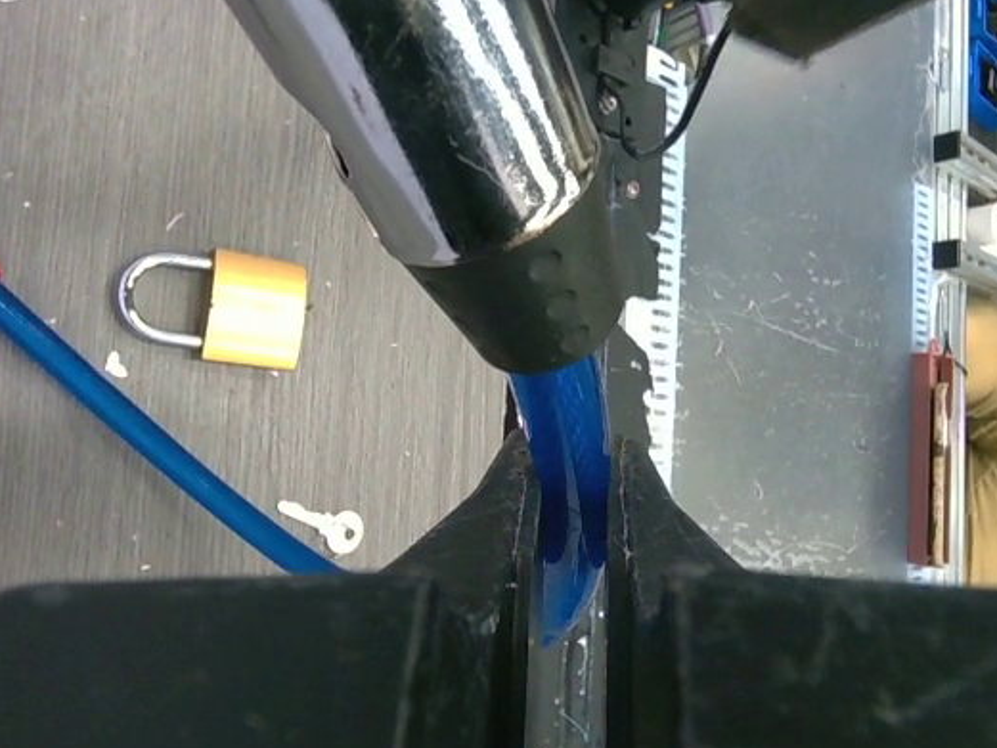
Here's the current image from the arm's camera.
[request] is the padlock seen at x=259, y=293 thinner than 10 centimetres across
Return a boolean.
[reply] True
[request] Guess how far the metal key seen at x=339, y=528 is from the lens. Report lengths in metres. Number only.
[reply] 0.356
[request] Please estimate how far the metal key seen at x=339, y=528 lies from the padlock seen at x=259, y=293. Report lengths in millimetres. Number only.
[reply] 117
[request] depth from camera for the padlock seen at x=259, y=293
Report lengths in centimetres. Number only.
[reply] 31.8
